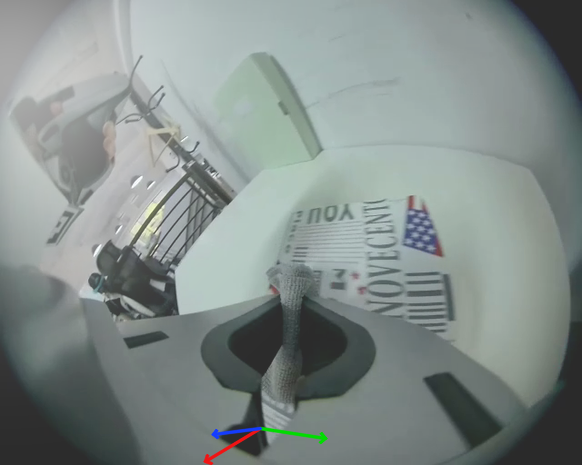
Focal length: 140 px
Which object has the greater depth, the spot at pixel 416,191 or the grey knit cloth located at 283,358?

the spot at pixel 416,191

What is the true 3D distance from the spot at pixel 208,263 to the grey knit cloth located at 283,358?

about 29.3 cm

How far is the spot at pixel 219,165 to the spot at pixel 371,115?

about 108.8 cm

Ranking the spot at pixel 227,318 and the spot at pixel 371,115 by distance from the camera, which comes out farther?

the spot at pixel 371,115

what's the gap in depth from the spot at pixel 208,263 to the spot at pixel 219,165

about 66.8 cm

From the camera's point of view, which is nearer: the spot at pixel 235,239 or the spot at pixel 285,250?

the spot at pixel 285,250

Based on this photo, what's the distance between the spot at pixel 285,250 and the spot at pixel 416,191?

about 20.8 cm

